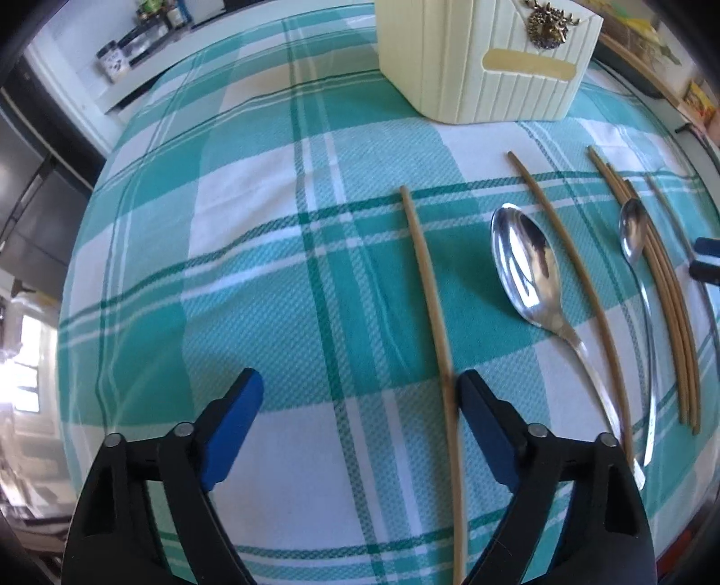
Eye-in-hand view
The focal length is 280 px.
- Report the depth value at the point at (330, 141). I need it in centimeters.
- Approx. 16.7 cm.
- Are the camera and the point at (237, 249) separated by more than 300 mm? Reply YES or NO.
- NO.
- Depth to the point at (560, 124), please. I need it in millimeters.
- Approx. 162 mm.
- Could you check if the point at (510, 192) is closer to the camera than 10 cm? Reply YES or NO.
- NO.
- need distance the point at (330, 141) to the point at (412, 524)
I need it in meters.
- Approx. 0.227 m.
